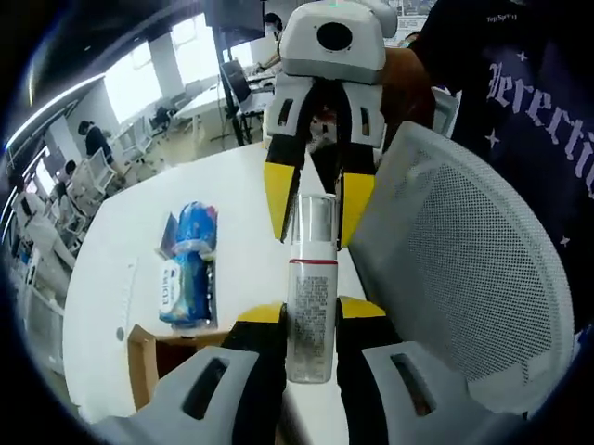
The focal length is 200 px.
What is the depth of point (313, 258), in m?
0.10
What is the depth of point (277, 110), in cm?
12.4
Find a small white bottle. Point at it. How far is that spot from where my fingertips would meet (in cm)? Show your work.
Where the fingertips would meet: pixel (302, 291), depth ≈ 12.4 cm
Small white bottle: pixel (312, 263), depth ≈ 10.4 cm
Ahead = object depth - fingertip depth = 10.4 - 12.4 = -2.0 cm
Right of the fingertips ≈ 0.6 cm
Down from the fingertips ≈ -2.4 cm
Distance = sqrt(ahead^2 + right^2 + down^2) = sqrt((-2.0)^2 + 0.6^2 + (-2.4)^2) = 3.2 cm
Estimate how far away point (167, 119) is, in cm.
306.1
